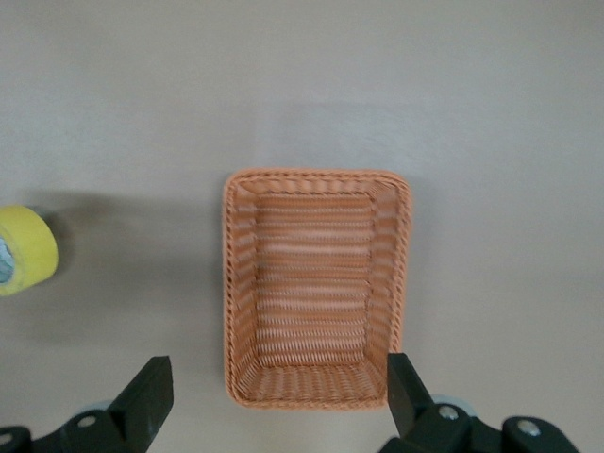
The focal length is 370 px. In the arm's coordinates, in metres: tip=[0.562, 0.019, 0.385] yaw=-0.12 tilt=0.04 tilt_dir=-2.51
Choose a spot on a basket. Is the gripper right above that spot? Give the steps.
Basket: pixel (315, 238)
Where the gripper would land: (300, 232)
Offset right in the picture ≈ 0.021 m
Offset up in the picture ≈ -0.009 m
Picture right, in the arm's axes = (cos(yaw), sin(yaw)) = (cos(-0.12), sin(-0.12)) = (0.993, -0.120)
Picture up, in the arm's axes = (-sin(yaw), cos(yaw)) = (0.120, 0.993)
Move = offset right × picture right + offset up × picture up = 0.021 × (0.993, -0.120) + (-0.009) × (0.120, 0.993) = (0.020, -0.011) m
Target = tip + move = (0.562, 0.019) + (0.020, -0.011) = (0.582, 0.008) m
Length of the move = √(0.020² + (-0.011)²) = 0.023 m
Lined up (within 0.02 m)? 0.023 ≥ 0.02, so no
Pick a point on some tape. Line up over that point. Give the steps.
Tape: pixel (28, 244)
Where the gripper would land: (300, 232)
Offset right in the picture ≈ -0.337 m
Offset up in the picture ≈ 0.004 m
Picture right, in the arm's axes = (cos(yaw), sin(yaw)) = (cos(-0.12), sin(-0.12)) = (0.993, -0.120)
Picture up, in the arm's axes = (-sin(yaw), cos(yaw)) = (0.120, 0.993)
Move = offset right × picture right + offset up × picture up = -0.337 × (0.993, -0.120) + 0.004 × (0.120, 0.993) = (-0.334, 0.044) m
Target = tip + move = (0.562, 0.019) + (-0.334, 0.044) = (0.228, 0.063) m
Length of the move = √((-0.334)² + 0.044²) = 0.337 m
Already lined up (within 0.02 m)? 0.337 ≥ 0.02, so no
